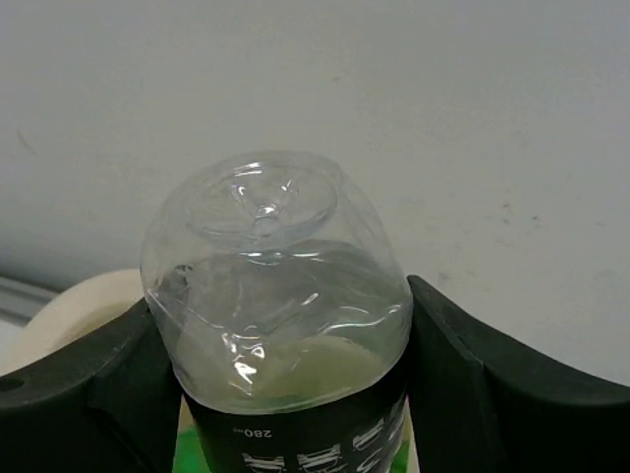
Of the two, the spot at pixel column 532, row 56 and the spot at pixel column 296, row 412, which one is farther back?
The spot at pixel column 532, row 56.
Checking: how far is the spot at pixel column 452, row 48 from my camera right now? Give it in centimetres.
28.3 cm.
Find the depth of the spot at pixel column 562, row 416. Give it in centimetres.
5.8 cm.
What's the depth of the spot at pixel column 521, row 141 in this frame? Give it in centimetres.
30.8 cm.
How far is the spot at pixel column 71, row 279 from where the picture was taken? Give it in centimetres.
62.7 cm.
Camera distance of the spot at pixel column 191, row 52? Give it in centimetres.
34.1 cm.
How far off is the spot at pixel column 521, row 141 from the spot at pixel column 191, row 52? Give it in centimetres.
21.7 cm.
